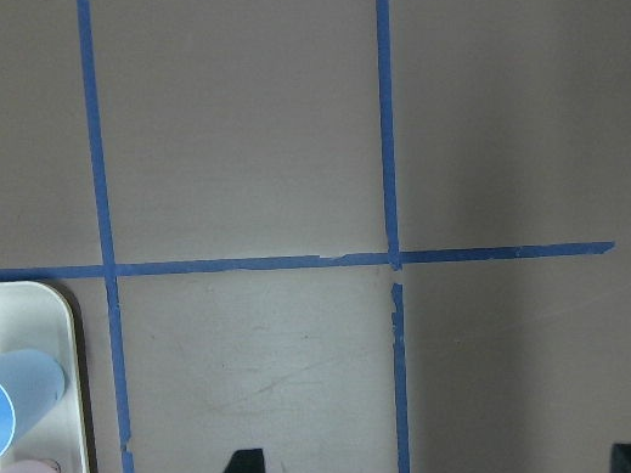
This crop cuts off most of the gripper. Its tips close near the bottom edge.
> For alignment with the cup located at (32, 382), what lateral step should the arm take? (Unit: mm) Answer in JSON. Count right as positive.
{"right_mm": -290}
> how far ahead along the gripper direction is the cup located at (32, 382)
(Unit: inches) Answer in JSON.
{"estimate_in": 10.4}
